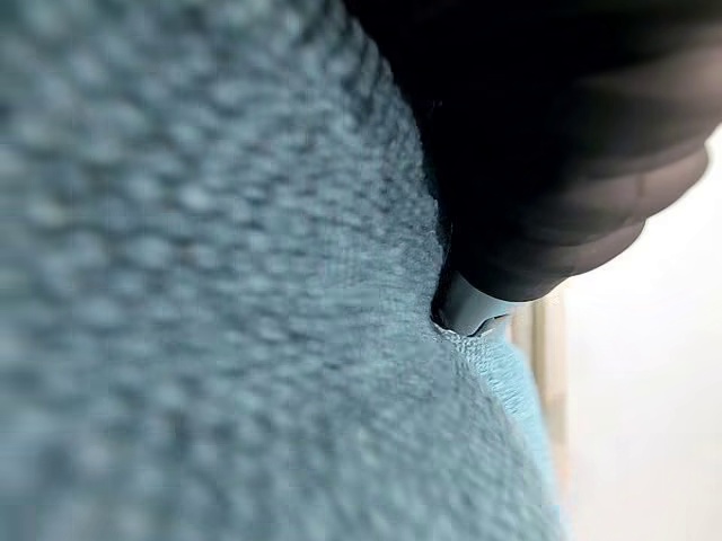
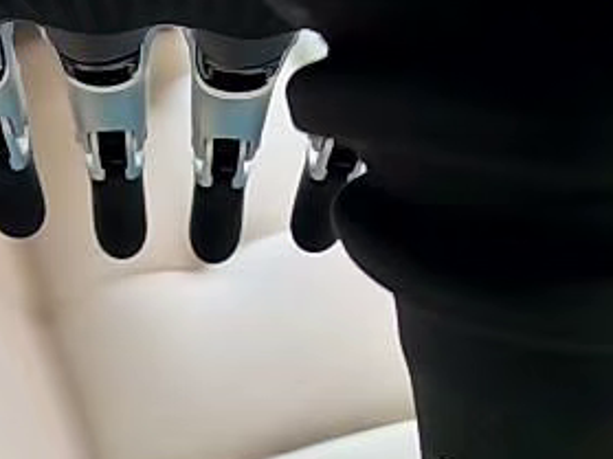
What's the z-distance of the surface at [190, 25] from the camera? 9.3 centimetres.
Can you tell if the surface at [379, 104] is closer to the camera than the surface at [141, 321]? Yes.
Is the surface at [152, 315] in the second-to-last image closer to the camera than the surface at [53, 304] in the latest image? Yes.
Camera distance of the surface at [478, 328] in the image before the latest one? 9.7 centimetres.
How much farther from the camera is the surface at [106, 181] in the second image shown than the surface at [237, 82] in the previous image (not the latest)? 13.4 centimetres.
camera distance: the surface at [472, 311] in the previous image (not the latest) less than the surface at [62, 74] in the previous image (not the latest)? No.
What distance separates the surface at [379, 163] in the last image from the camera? 7.3 centimetres.
